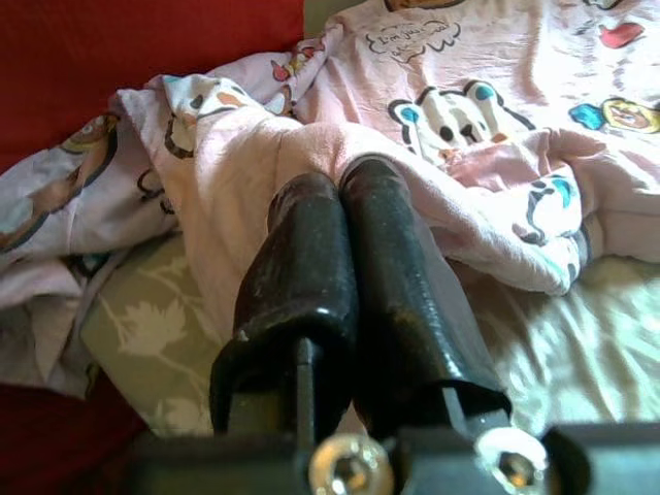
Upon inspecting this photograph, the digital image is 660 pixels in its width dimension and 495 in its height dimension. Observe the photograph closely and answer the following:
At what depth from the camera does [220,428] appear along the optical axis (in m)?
0.07

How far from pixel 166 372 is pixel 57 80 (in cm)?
35.8

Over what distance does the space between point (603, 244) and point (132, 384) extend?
1.657 ft

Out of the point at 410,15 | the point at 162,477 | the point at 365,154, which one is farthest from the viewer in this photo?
the point at 410,15

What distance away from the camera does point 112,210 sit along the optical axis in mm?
445

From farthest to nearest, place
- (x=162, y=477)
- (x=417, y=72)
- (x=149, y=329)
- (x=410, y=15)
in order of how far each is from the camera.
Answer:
(x=410, y=15) > (x=417, y=72) > (x=149, y=329) > (x=162, y=477)

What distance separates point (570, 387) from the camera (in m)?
0.35

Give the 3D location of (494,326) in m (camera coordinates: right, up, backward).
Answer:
(0.161, -0.076, -0.385)

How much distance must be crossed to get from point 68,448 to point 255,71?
722 mm

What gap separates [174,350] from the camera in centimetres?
40.7

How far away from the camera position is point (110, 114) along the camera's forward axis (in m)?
0.51

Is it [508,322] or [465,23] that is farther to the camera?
[465,23]

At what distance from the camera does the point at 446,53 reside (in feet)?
2.16

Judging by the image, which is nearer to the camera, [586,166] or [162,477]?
[162,477]

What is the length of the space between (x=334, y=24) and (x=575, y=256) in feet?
2.02

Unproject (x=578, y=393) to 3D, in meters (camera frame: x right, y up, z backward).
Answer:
(0.215, -0.125, -0.342)

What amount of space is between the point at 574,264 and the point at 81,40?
1.860 feet

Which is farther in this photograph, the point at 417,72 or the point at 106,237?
the point at 417,72

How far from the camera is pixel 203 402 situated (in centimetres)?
38.0

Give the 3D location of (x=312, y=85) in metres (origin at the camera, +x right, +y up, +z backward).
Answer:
(-0.016, 0.247, -0.631)

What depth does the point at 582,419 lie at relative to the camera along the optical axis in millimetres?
330

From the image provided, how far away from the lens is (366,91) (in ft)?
1.99

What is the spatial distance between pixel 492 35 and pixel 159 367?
70.2 cm
